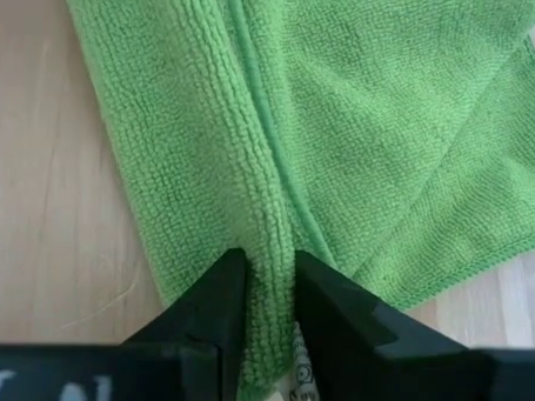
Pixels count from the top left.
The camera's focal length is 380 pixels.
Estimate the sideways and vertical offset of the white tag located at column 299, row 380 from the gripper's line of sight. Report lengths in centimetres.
0.5 cm right and 1.2 cm down
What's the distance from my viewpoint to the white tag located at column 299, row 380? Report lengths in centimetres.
approx. 8.8 cm
